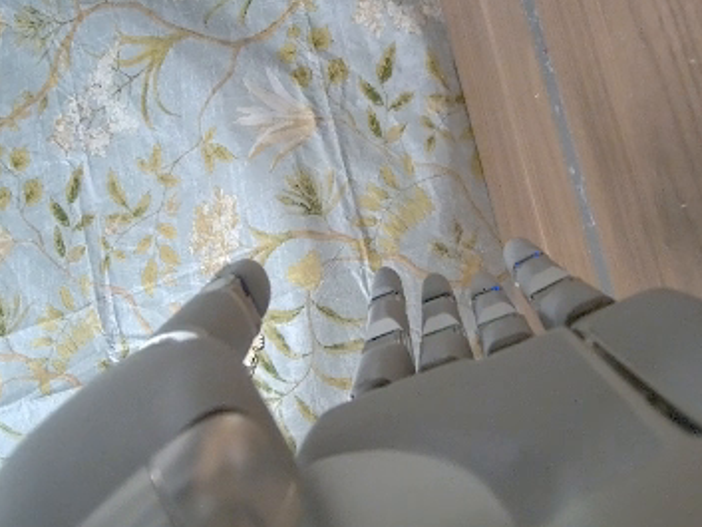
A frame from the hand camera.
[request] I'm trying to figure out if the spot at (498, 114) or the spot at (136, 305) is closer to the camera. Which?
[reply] From the camera's viewpoint, the closer of the spot at (498, 114) and the spot at (136, 305) is the spot at (498, 114).
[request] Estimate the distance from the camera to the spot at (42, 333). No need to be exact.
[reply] The z-distance from the camera to the spot at (42, 333) is 23 inches.
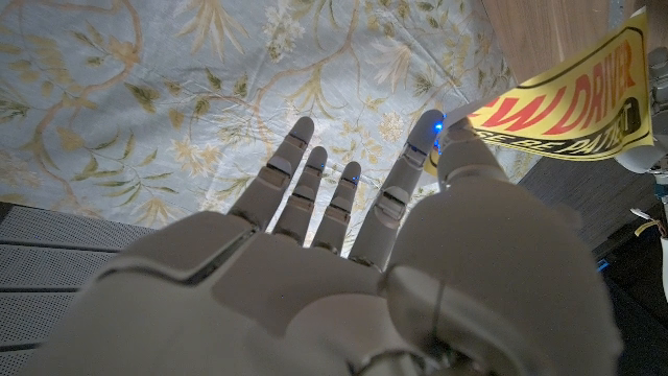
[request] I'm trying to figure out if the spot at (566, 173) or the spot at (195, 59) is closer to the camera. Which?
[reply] From the camera's viewpoint, the closer of the spot at (566, 173) and the spot at (195, 59) is the spot at (195, 59).
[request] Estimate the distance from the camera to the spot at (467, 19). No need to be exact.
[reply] The z-distance from the camera to the spot at (467, 19) is 21 inches.
